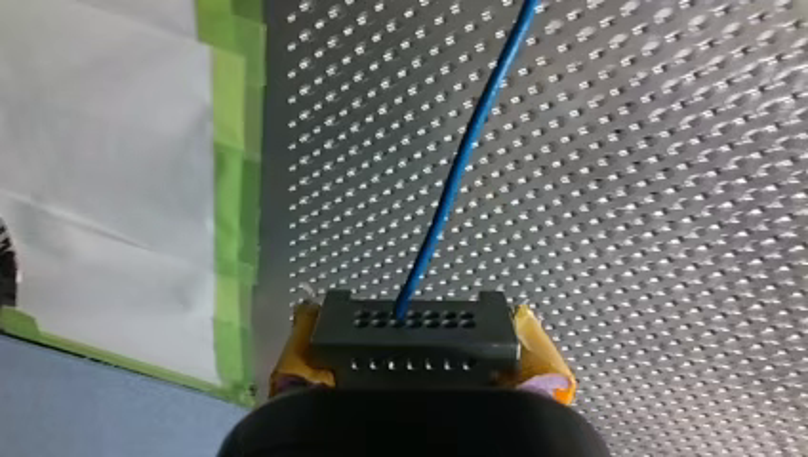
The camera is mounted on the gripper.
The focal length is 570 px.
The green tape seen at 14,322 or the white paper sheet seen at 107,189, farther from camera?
Probably the green tape.
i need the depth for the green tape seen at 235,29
About 40.6 cm from the camera.
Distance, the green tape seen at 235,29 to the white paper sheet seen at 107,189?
Somewhere around 23.7 cm.
